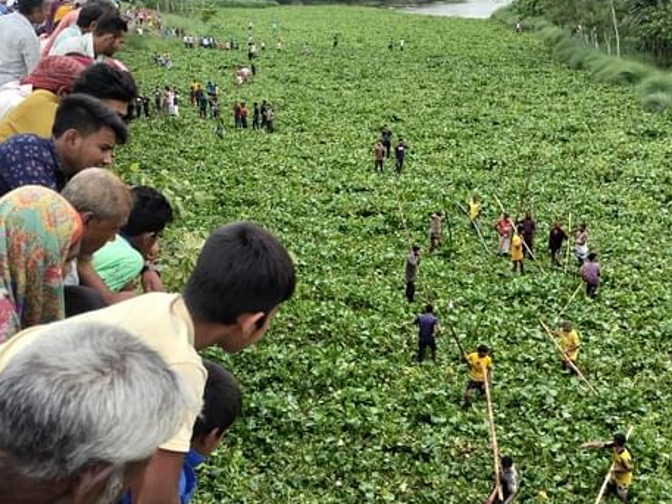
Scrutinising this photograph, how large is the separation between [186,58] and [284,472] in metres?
30.8

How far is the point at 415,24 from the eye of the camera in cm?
5896

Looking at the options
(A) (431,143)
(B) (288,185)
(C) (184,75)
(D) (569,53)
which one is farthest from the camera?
(D) (569,53)

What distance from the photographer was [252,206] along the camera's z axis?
14.8 meters

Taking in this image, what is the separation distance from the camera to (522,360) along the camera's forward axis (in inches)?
377

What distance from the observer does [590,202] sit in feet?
53.8

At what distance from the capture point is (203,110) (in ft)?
75.5

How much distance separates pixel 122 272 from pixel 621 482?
15.6ft

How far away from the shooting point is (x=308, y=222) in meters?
14.2

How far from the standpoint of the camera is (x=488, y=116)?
976 inches

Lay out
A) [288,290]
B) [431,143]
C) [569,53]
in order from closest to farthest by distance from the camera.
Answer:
[288,290] < [431,143] < [569,53]

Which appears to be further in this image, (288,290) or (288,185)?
(288,185)

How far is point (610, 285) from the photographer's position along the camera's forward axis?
12.1m

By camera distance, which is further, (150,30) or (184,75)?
(150,30)

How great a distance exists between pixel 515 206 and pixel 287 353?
852 centimetres

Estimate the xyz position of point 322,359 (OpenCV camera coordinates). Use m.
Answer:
(-0.15, 1.21, 8.86)

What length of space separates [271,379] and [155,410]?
6.71 metres

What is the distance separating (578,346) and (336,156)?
34.1 feet

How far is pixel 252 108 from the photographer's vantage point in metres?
24.2

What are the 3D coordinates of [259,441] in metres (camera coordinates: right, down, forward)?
(-0.69, 1.70, 7.05)

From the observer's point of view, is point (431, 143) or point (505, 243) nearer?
point (505, 243)

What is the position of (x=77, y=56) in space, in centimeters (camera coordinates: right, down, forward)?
(-219, -165, 664)

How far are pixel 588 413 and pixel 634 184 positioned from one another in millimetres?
10713
